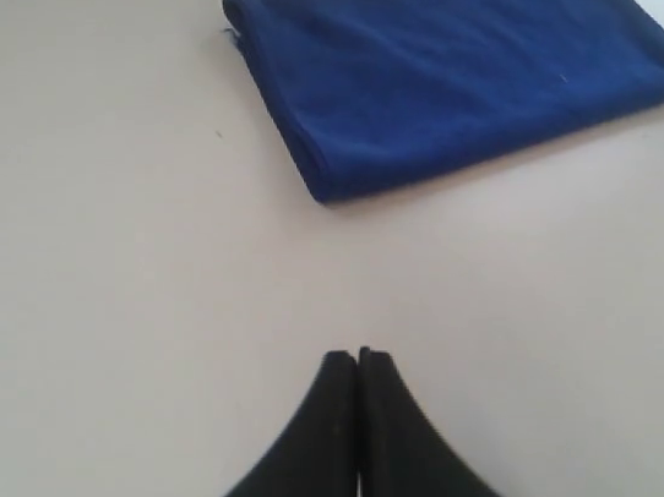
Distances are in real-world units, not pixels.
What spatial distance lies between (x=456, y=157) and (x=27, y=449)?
0.263 metres

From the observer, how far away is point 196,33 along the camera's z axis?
1.360 feet

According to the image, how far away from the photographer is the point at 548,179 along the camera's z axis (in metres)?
0.374

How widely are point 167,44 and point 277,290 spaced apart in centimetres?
20.2

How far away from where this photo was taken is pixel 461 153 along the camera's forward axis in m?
0.360

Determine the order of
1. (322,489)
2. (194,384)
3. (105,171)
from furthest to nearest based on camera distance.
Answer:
(105,171), (194,384), (322,489)

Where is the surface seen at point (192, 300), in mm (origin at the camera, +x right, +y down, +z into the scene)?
(-69, 26, 302)

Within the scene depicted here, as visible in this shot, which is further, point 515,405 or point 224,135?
point 224,135

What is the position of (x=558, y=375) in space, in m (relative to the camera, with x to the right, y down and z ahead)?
(0.112, 0.063, 0.299)

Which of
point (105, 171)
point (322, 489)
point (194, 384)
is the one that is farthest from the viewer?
point (105, 171)

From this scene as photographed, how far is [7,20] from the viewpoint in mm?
403

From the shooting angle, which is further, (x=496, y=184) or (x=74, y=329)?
(x=496, y=184)

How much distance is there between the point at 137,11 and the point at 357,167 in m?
0.208

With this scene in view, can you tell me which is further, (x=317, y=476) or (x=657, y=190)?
(x=657, y=190)

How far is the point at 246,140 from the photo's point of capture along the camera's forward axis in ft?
1.200

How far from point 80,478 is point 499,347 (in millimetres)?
199

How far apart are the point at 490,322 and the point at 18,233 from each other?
24.6 cm

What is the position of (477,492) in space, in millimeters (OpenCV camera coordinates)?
(17, 29, 72)

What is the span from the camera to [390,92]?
1.255 ft

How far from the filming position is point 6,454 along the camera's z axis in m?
0.255

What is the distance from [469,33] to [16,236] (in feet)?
1.030

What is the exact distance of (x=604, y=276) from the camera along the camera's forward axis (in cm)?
33.7

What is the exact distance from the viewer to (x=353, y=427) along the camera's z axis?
0.089 metres
